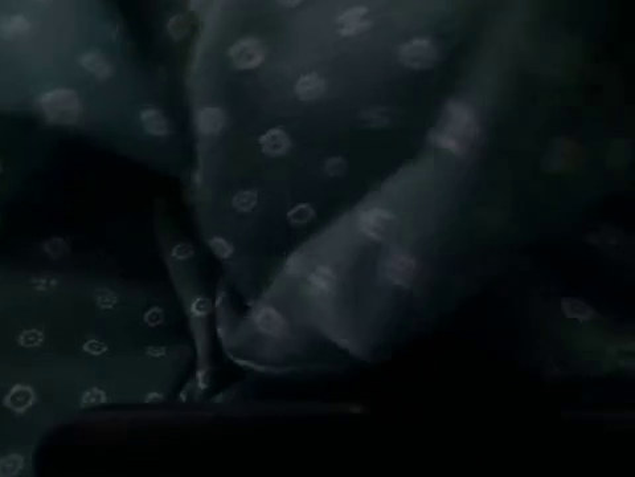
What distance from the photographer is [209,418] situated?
0.036 m

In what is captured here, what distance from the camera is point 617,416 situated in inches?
1.30

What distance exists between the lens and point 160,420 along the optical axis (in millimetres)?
36

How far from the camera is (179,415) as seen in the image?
3.6 cm
